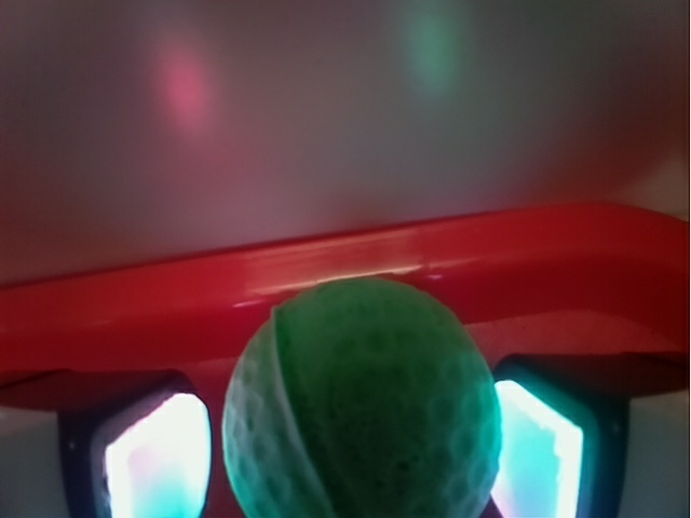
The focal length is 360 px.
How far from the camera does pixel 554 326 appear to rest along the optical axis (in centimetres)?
7.7
